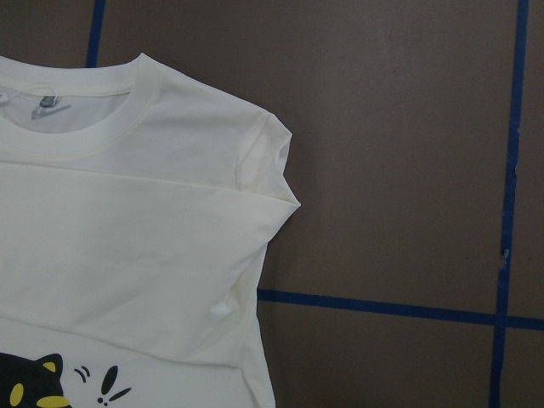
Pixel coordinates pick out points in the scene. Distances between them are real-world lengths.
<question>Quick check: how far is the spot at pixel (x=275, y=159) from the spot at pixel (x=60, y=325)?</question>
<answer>around 239 mm</answer>
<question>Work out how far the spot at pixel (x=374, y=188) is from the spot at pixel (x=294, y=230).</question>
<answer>around 83 mm</answer>
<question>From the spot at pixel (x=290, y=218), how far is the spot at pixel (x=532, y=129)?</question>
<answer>around 238 mm</answer>
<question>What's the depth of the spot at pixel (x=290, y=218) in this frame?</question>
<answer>around 360 mm</answer>
